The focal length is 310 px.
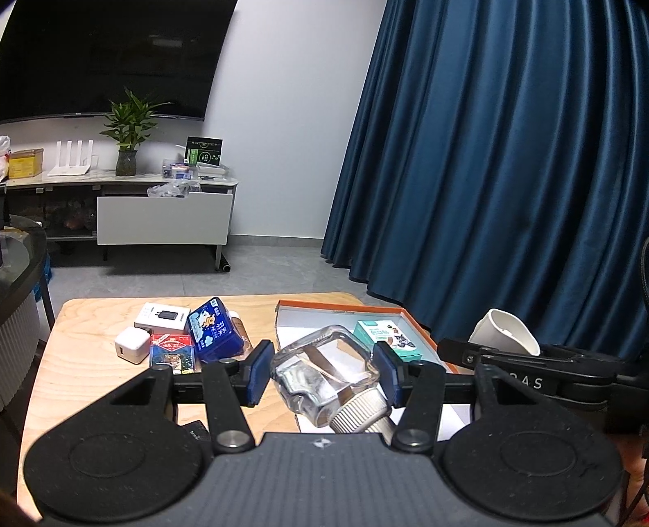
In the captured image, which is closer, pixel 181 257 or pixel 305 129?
pixel 181 257

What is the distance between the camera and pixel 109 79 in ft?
3.380

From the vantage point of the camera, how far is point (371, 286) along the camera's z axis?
5.295 feet

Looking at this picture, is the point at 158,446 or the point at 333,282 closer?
the point at 158,446

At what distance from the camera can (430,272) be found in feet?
4.340

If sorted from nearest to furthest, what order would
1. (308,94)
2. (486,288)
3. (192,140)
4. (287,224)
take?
(486,288)
(192,140)
(308,94)
(287,224)

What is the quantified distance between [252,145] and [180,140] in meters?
0.415

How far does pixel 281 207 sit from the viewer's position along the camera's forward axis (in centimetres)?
189.5

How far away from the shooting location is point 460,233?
1.208m

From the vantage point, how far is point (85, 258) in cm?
121.7

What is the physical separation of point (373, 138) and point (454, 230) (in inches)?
29.43

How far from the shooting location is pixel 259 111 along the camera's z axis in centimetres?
156.3

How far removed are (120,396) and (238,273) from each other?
58.96 inches

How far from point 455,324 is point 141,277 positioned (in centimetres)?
142.4

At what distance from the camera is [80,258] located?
3.936 feet

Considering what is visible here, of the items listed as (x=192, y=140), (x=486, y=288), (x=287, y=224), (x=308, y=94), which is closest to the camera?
(x=486, y=288)

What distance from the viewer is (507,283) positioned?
101.7 centimetres

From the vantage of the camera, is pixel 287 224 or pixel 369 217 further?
pixel 287 224

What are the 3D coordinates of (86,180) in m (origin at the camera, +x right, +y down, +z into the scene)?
(-1.037, -0.378, 0.998)

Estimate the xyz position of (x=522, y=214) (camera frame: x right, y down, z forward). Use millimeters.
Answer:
(744, -194, 968)

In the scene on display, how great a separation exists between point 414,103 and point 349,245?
924mm

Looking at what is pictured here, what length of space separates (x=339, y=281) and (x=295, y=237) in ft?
1.628

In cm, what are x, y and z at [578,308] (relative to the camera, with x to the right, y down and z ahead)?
(83.3, 13.4, 73.4)
